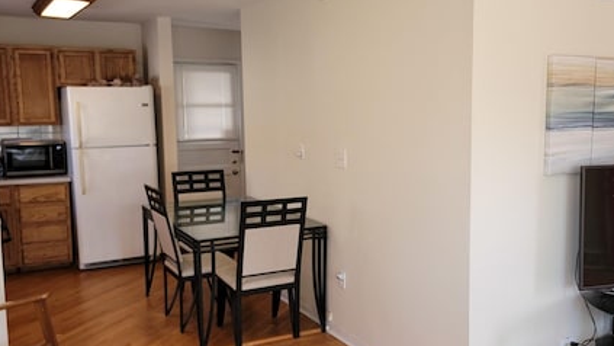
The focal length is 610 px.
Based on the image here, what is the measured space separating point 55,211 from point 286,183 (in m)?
2.48

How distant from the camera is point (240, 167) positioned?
7155 mm

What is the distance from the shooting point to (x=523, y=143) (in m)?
2.93

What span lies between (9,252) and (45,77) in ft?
5.42

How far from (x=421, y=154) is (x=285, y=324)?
1.81 metres

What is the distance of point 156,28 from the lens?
598cm

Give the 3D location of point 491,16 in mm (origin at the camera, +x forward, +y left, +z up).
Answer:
(2779, -848, 717)

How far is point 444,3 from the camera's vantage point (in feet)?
9.57

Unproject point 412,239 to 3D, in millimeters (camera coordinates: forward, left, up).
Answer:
(3268, -572, -356)

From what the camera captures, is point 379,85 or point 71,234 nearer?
point 379,85

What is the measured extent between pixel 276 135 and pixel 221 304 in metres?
1.35

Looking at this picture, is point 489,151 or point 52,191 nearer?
point 489,151

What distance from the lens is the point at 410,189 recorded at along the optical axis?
10.7ft

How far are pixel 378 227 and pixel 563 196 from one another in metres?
1.05

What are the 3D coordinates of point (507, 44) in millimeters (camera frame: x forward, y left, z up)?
(2835, -941, 603)

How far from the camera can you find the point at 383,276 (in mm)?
3553

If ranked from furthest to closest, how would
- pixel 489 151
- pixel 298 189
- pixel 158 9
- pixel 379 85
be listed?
pixel 158 9, pixel 298 189, pixel 379 85, pixel 489 151

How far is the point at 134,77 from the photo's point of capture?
6.18 meters

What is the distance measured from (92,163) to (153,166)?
1.83 ft

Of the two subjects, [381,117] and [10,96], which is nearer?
[381,117]

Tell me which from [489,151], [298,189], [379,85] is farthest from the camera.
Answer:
[298,189]

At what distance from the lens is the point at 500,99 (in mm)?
2848

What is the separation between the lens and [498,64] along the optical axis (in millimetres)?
2824
